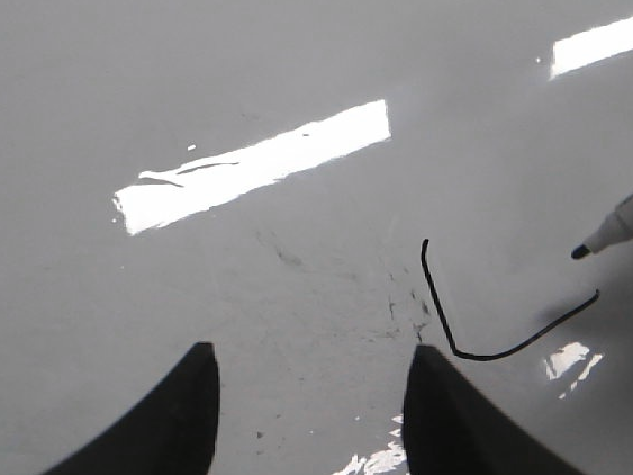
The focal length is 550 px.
### From the camera, how far is the spot at pixel column 525, row 220 in centimetres? Format: JSON
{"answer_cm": 27.6}

### distance camera the spot at pixel column 249, row 224
In centimetres, please. Format: JSON
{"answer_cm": 24.4}

### Measure the spot at pixel column 47, row 329 to the spot at pixel column 533, row 346, straight line. In centimetres, please. Format: JSON
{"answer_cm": 20.4}

### Work out whether the spot at pixel column 47, row 329 or the spot at pixel column 484, row 132 is the more distant one. Format: JSON
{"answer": "spot at pixel column 484, row 132"}

### Based on this photo, what's the distance between the spot at pixel column 511, row 24 and the spot at pixel column 347, row 430 in centimetres? Format: JSON
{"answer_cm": 24.2}

### What is the depth value of the spot at pixel column 511, row 24 in centimetres? Format: JSON
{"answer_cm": 31.9}

### In the actual world, the spot at pixel column 249, row 224 is how far from the spot at pixel column 484, row 132 in centimetres? Format: JSON
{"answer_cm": 13.4}

